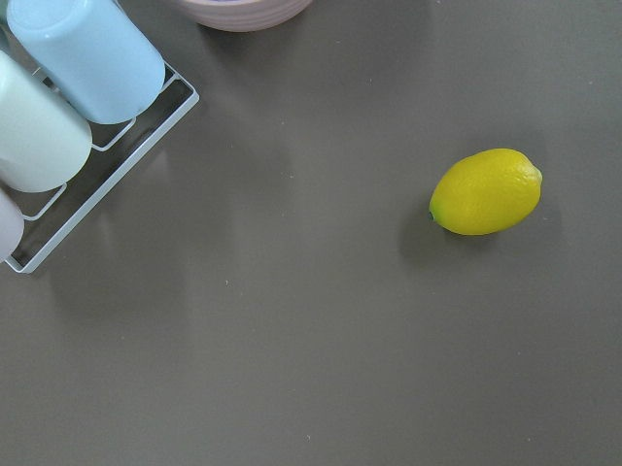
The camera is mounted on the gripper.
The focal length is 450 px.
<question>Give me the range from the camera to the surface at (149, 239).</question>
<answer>410 mm</answer>
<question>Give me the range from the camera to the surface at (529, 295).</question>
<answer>392 mm</answer>
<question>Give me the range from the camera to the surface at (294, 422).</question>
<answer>384 mm</answer>
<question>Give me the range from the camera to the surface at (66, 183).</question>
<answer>416 mm</answer>
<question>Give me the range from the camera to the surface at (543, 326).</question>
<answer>388 mm</answer>
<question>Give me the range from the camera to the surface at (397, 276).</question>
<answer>398 mm</answer>
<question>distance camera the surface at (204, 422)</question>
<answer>386 mm</answer>
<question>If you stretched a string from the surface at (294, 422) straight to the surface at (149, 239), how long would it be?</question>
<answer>206 mm</answer>
